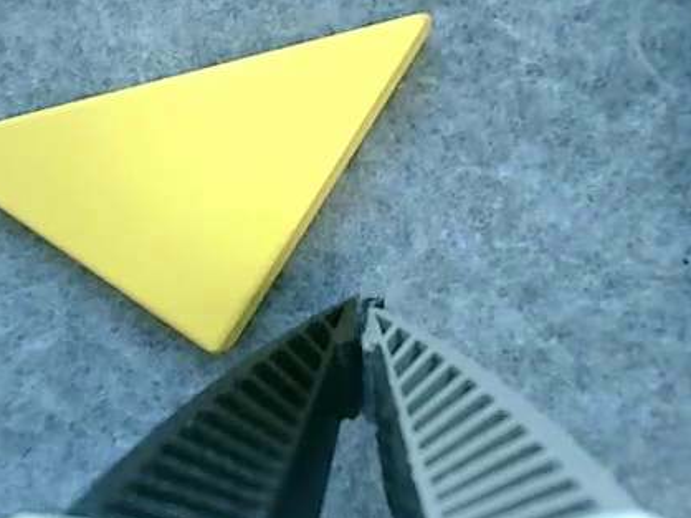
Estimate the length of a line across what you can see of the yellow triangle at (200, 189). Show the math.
Physical size ≈ 4.5 cm
Edges: (172, 77), (238, 335)
Apparent size = √((238 - 172)² + (335 - 77)²) = 266 px
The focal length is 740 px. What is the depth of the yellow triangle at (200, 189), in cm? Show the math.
Depth = focal length · physical size / apparent size = 740 · 4.5 / 266 = 12.5 cm
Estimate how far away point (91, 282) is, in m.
0.134
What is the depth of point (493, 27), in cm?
12.9
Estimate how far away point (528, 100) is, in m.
0.128
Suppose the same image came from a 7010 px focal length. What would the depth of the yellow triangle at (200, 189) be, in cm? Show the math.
Depth = focal length · physical size / apparent size = 7010 · 4.5 / 266 = 118.6 cm
